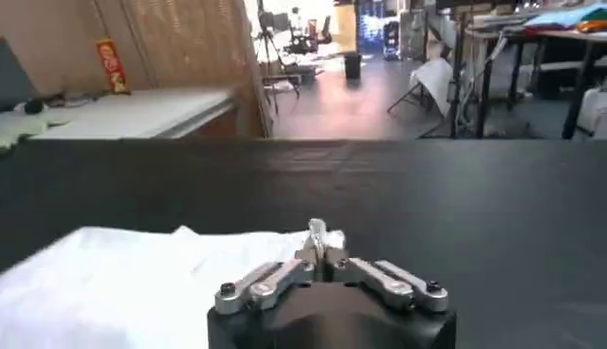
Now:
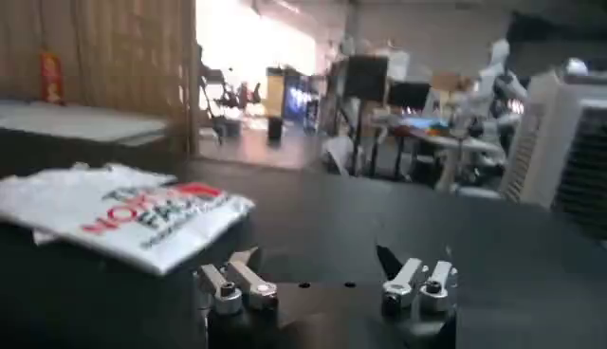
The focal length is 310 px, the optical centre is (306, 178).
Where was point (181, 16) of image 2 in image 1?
out of view
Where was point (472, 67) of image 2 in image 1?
out of view
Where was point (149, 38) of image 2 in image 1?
out of view
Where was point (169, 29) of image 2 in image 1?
out of view
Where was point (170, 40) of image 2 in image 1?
out of view
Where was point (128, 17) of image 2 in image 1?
out of view
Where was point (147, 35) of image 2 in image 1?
out of view
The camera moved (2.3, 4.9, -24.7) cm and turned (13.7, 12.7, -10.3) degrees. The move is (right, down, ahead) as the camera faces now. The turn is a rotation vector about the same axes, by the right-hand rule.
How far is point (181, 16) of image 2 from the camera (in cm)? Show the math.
In image 1: out of view, so can't triangulate
Estimated depth: about 142.8 cm
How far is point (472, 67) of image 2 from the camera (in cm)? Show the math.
In image 1: out of view, so can't triangulate
Estimated depth: about 599.2 cm
